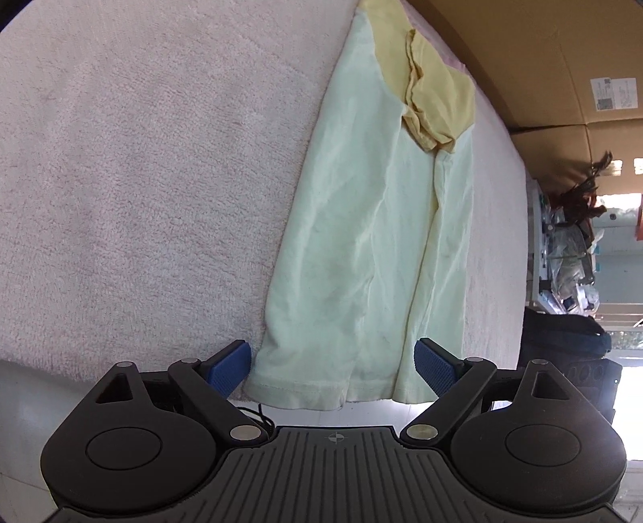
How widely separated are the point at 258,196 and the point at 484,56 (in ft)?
1.370

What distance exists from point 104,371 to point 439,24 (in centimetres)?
49.7

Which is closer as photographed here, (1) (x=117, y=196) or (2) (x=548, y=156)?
(1) (x=117, y=196)

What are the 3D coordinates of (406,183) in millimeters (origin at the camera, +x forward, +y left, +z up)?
(227, -57, 70)

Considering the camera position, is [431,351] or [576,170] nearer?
[431,351]

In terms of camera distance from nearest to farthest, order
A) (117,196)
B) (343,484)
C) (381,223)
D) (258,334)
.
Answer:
(343,484), (117,196), (258,334), (381,223)

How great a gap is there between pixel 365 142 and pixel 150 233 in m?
0.144

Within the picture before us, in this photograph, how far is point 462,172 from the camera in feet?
0.947

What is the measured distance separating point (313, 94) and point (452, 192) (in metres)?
0.167

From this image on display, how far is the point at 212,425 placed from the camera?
2.45 inches

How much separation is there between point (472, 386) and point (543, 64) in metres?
0.472

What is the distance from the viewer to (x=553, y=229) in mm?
570

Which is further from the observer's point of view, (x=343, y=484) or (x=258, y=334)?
(x=258, y=334)

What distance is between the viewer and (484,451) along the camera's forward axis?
0.050 m

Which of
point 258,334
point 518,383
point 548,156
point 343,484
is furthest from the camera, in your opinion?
point 548,156

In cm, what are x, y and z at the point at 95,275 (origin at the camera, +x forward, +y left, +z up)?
(10.0, 10.5, -0.2)

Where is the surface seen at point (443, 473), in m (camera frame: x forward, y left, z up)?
(0.046, -0.021, -0.040)

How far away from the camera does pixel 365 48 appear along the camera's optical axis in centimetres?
19.9

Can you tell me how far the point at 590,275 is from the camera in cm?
49.3

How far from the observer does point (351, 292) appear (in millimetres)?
179

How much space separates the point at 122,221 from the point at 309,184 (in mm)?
104

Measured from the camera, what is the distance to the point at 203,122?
13.0 cm

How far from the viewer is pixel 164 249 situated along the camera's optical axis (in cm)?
12.3
